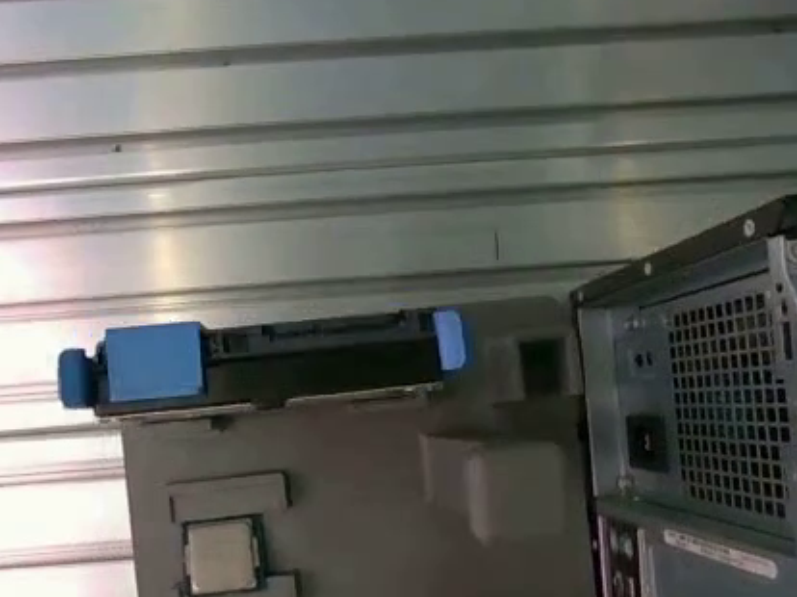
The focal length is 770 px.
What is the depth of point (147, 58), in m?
0.384
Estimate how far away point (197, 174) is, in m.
0.380
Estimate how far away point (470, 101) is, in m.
0.383
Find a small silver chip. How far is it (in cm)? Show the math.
Position in the image: (222, 549)
Endpoints: (184, 561), (257, 553)
Apparent size = √((257 − 184)² + (561 − 553)²) = 73 px
Real size ≈ 3.4 cm
Distance = focal length × real size ÷ apparent size = 770 × 3.4 ÷ 73 = 35.9 cm
